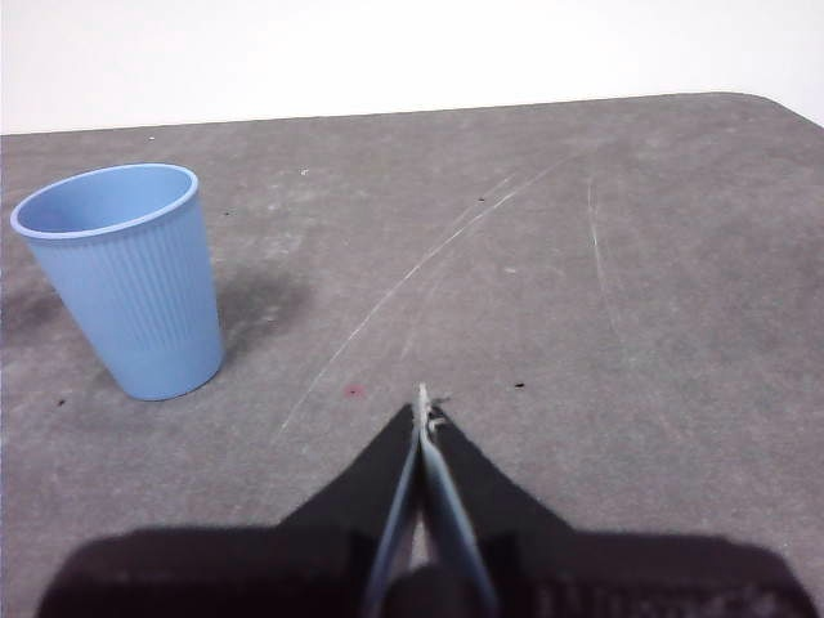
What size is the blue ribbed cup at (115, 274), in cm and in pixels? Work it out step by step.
True size ≈ 12.2 cm
Endpoints: (99, 170), (135, 397)
Apparent size = √((135 - 99)² + (397 - 170)²) = 230 px
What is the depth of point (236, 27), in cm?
66.3
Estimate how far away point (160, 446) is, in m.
0.286
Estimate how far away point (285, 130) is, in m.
0.689
